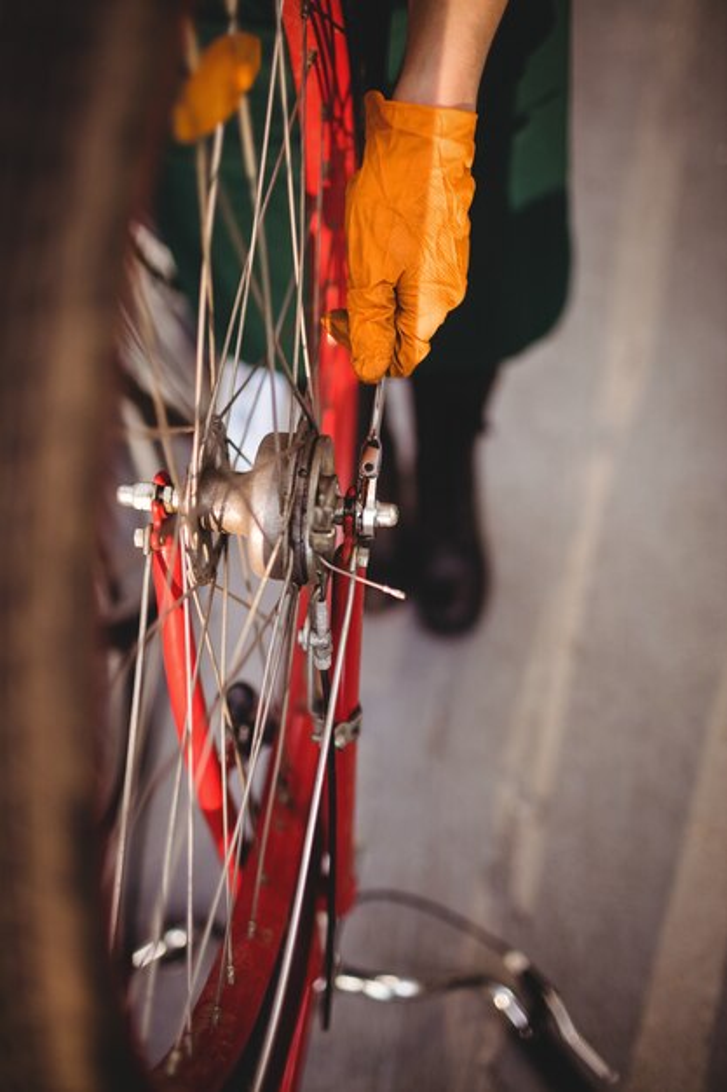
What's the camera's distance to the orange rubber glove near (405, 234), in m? 0.463
